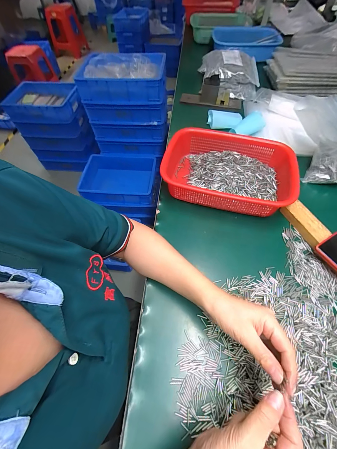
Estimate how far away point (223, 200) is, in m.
0.447
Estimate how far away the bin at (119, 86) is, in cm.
102.9
